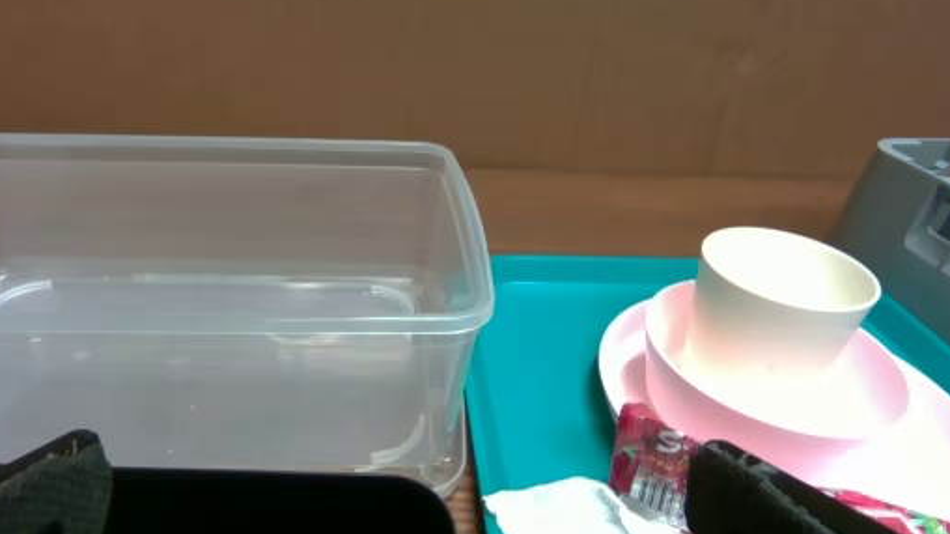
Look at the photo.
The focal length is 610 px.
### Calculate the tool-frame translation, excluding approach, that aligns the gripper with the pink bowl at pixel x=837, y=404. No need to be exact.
right: 8in; down: 5in

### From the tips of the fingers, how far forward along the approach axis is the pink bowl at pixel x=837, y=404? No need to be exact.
about 6in

